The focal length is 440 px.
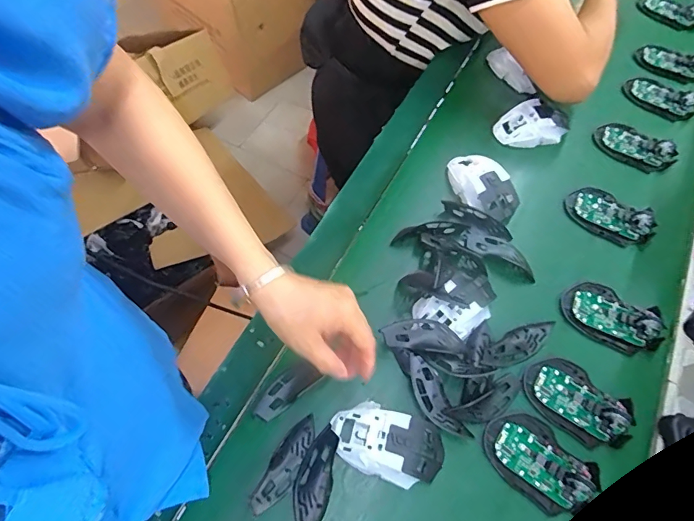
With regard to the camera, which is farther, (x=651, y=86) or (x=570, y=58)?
(x=651, y=86)

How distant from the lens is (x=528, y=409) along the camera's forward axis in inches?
19.06

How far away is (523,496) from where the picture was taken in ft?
1.456

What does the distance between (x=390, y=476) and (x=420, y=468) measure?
0.032 meters

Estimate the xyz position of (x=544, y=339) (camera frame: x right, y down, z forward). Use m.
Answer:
(0.231, 0.092, 0.517)

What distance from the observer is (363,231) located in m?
0.591

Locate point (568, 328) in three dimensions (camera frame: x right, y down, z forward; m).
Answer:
(0.265, 0.081, 0.530)

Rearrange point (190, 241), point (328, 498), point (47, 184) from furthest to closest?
point (190, 241)
point (328, 498)
point (47, 184)

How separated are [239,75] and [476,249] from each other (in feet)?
4.226

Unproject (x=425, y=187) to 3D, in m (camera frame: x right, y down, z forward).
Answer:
(0.111, -0.103, 0.627)

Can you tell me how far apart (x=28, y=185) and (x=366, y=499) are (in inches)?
16.03

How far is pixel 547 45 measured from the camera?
1.923ft

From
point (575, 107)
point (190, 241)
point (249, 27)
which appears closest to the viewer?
point (575, 107)

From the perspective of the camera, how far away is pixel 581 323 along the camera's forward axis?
20.85 inches

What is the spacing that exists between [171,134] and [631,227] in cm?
57.2

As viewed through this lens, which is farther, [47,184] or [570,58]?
[570,58]

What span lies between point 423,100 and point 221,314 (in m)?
0.566

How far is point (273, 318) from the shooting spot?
0.365m

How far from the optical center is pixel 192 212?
36.6 centimetres

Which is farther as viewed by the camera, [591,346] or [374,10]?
[374,10]

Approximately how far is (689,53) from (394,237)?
2.058 ft

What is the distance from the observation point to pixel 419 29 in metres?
0.714

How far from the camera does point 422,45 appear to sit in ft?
2.427
